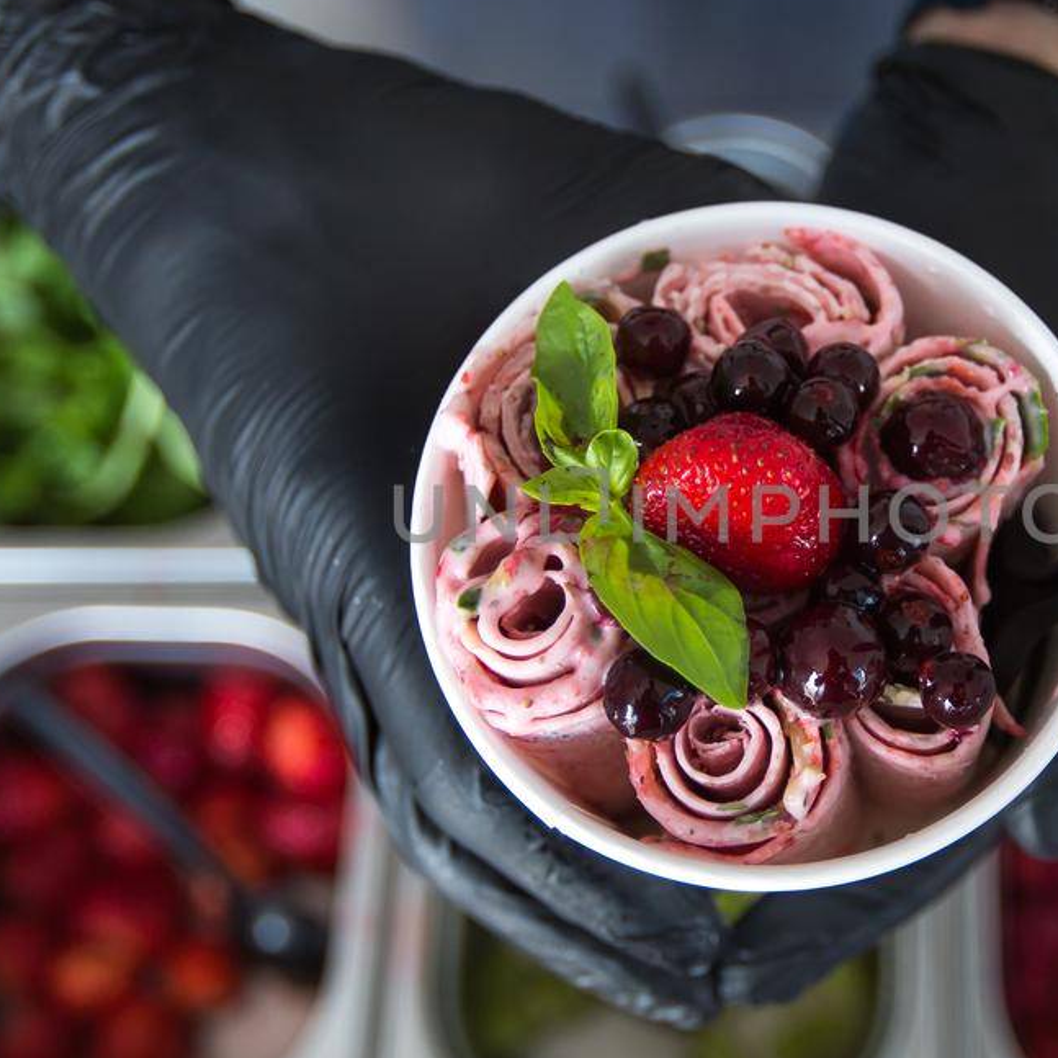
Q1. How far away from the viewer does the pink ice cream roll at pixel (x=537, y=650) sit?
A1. 27.6cm

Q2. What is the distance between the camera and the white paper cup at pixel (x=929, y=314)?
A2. 30.9cm

